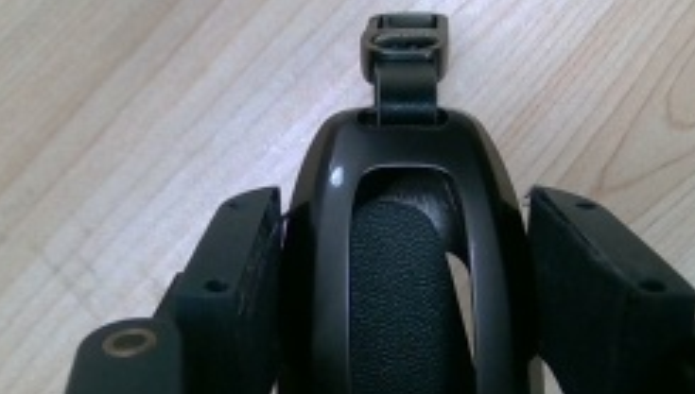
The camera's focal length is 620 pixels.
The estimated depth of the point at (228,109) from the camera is 0.189 metres.
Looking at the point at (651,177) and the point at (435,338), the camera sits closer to the point at (435,338).
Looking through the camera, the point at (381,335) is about 0.095 metres away.
